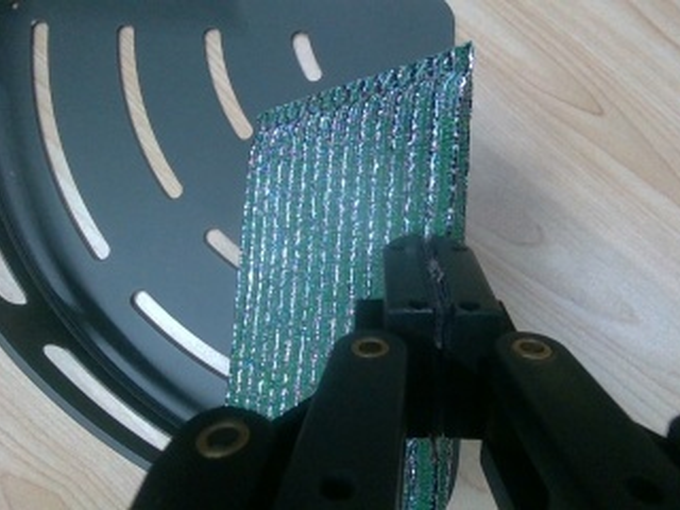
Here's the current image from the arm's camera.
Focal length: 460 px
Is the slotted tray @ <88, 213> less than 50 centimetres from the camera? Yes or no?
yes

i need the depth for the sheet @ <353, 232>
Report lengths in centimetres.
14.5 centimetres

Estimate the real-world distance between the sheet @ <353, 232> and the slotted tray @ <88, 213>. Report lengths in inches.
5.2 inches

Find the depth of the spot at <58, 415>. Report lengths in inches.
7.9 inches

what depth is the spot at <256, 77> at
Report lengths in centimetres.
21.2 centimetres

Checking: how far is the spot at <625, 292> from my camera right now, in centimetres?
18.5 centimetres

